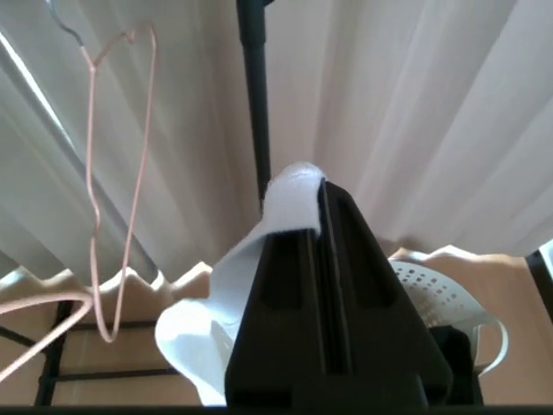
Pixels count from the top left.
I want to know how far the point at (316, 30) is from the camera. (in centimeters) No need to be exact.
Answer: I'd say 61 cm.
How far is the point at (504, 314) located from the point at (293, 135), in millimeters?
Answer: They're about 1143 mm apart.
